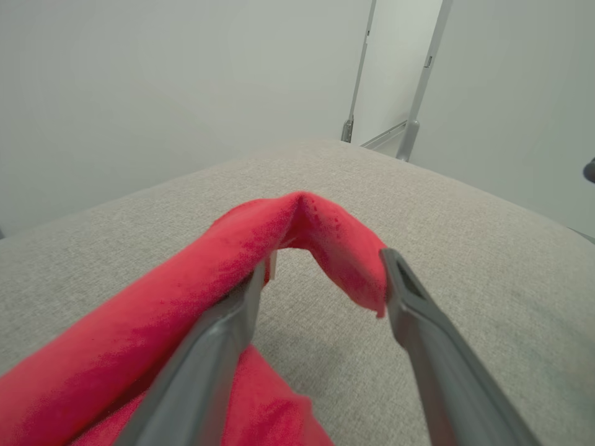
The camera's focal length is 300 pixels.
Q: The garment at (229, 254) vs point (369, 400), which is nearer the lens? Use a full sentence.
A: Out of the garment at (229, 254) and point (369, 400), closest to the camera is the garment at (229, 254).
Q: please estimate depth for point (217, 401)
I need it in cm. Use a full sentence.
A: Point (217, 401) sits 6.5 cm from the camera.
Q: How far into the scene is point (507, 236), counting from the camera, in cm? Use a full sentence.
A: The distance from the camera to point (507, 236) is 31.9 cm.
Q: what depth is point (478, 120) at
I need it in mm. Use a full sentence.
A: The z-distance from the camera to point (478, 120) is 932 mm.
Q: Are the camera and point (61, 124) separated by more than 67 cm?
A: No
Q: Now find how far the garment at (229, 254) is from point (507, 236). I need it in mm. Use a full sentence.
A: The segment joining point (507, 236) and the garment at (229, 254) has a length of 344 mm.
